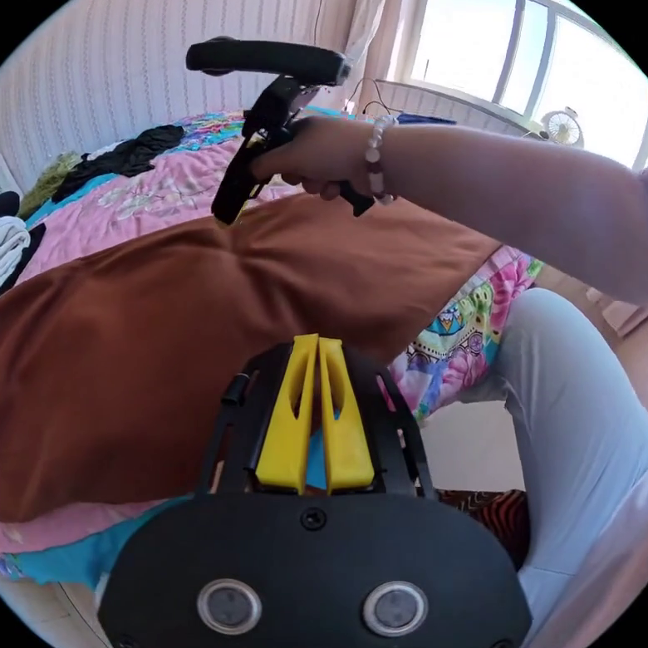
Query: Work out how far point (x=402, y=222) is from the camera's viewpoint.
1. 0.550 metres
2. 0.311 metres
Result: 2
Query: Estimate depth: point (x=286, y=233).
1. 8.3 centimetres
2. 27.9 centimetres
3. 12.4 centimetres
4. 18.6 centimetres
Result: 2
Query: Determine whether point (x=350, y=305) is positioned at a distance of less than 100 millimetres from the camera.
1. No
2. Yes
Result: 1
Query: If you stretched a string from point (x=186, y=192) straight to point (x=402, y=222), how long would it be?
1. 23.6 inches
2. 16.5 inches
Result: 2
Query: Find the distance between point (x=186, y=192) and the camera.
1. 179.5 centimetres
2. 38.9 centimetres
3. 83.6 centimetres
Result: 2
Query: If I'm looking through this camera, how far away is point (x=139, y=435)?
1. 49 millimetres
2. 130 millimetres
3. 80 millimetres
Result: 2
